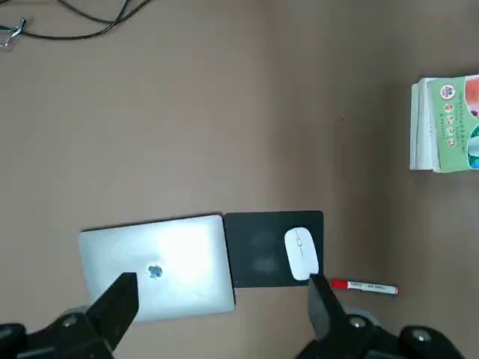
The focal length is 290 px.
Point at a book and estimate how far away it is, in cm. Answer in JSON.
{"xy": [444, 104], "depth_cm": 54.3}
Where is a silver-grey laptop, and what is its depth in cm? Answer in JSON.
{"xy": [177, 257], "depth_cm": 60.4}
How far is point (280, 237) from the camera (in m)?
0.61
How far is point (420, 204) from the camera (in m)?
0.60
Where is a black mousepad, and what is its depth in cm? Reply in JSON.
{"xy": [255, 235], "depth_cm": 60.7}
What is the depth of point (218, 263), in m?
0.61
